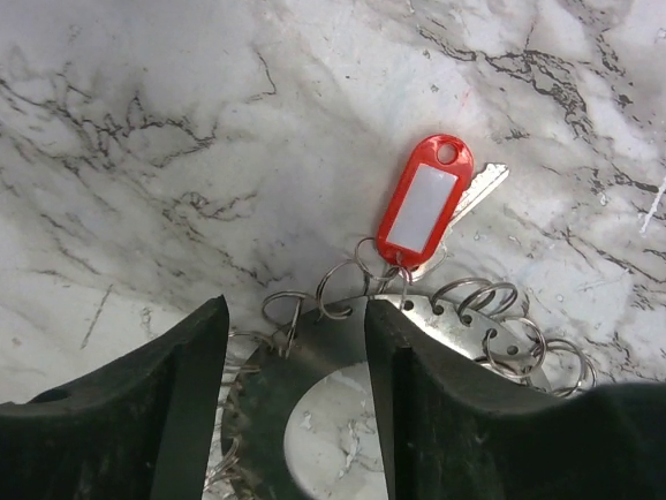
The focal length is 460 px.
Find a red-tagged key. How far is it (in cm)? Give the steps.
Location: (431, 186)
Endpoints: (392, 264), (456, 137)
Size in the image = √((456 - 392)² + (264 - 137)²) = 142 px
Actual size ≈ 4.9 cm
Distance = focal length · actual size / size in the image = 460 · 4.9 / 142 = 15.9 cm
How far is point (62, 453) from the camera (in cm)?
5.1
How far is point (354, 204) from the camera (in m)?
0.162
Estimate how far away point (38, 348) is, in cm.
18.4
